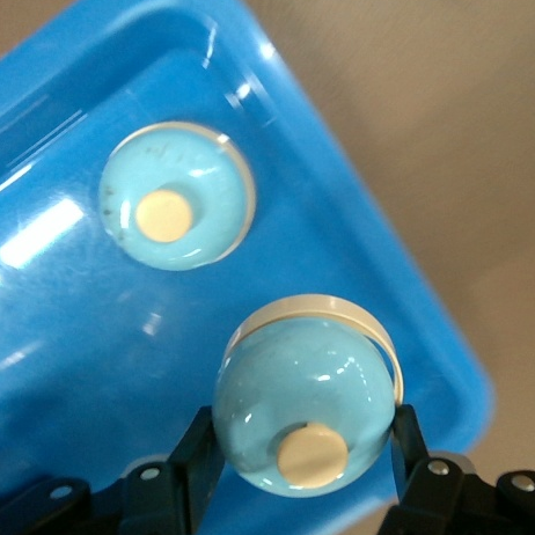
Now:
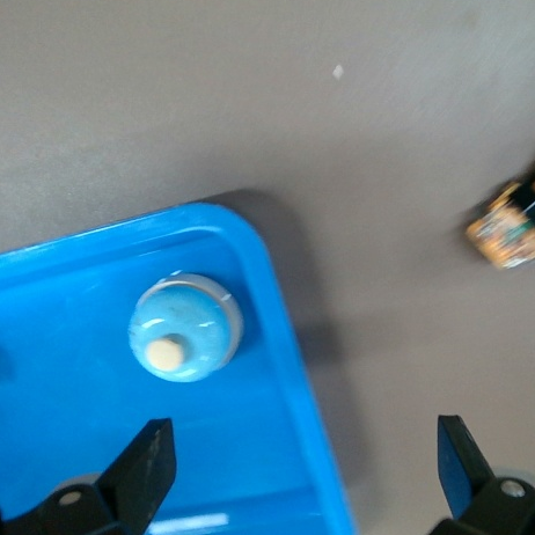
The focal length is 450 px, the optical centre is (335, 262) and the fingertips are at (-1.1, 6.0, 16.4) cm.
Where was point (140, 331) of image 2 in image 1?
[118, 201]
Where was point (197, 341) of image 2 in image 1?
[204, 186]
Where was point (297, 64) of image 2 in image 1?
out of view
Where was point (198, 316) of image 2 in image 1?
[193, 153]
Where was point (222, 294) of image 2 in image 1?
[216, 135]
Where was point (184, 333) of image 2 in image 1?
[183, 178]
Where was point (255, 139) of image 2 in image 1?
out of view
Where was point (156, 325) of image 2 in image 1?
[139, 181]
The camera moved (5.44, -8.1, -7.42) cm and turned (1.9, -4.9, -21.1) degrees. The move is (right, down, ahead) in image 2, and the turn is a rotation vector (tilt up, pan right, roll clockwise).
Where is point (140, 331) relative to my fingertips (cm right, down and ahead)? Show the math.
Same point in image 1: (118, 201)
Lens distortion: small
Corrected for the turn = (118, 201) rotated by (-1.9, 4.9, 21.1) degrees = (196, 153)
Disparity in y = 153 - 331 = -178 px
Pixels from centre = 153 - 262 = -109 px
Depth = (focal length · move down - pixels from centre · move ahead) / disparity = (450 · (-8.1) - (-109) · (-7.42)) / (-178) = (-3645 - 808.78) / (-178) = -4453.78 / (-178) = 25.0 cm
Right of the camera = (x - centre x) · depth / focal length = (140 - 335) · 25.0 / 450 = -10.8 cm
Down from the camera = (y - centre y) · depth / focal length = (331 - 262) · 25.0 / 450 = 3.8 cm
Offset = (right, down, depth) - fingertips = (-10.8, 3.8, 25.0) - (-1.1, 6.0, 16.4) = (-9.7, -2.2, 8.6) cm
Between the fingers? no
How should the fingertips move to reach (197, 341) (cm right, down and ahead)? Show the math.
Same point in image 1: (204, 186)
Lens distortion: small
Corrected for the turn = (204, 186) rotated by (-1.9, 4.9, 21.1) degrees = (277, 168)
Disparity in y = 168 - 341 = -173 px
Pixels from centre = 168 - 262 = -94 px
Depth = (focal length · move down - pixels from centre · move ahead) / disparity = (450 · (-8.1) - (-94) · (-7.42)) / (-173) = (-3645 - 697.48) / (-173) = -4342.48 / (-173) = 25.1 cm
Right of the camera = (x - centre x) · depth / focal length = (197 - 335) · 25.1 / 450 = -7.7 cm
Down from the camera = (y - centre y) · depth / focal length = (341 - 262) · 25.1 / 450 = 4.4 cm
Offset = (right, down, depth) - fingertips = (-7.7, 4.4, 25.1) - (-1.1, 6.0, 16.4) = (-6.6, -1.6, 8.7) cm
Between the fingers? no
